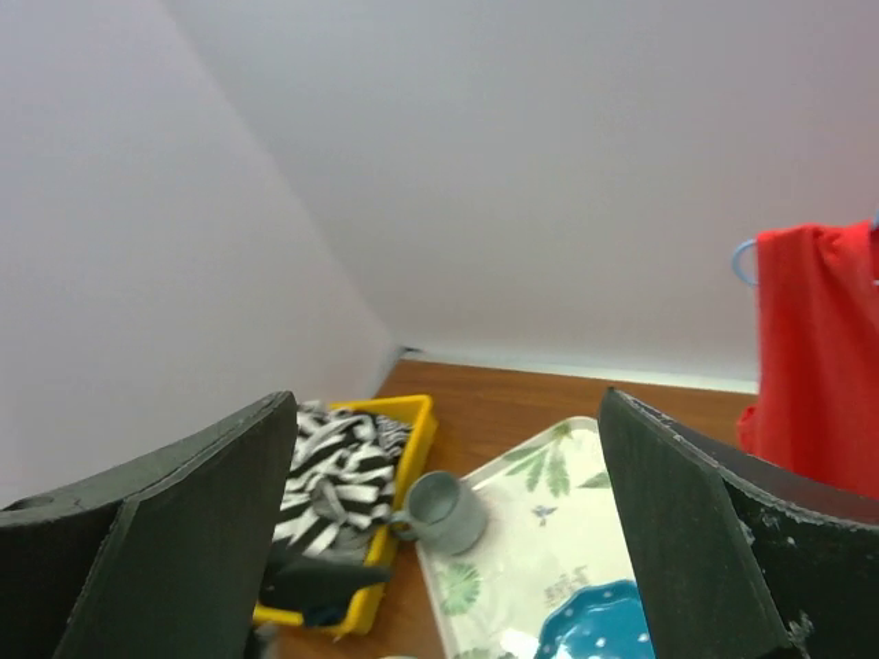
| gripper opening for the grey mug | 0.11 meters. |
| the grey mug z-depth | 0.68 meters. |
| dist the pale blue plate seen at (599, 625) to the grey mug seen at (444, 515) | 0.21 meters. |
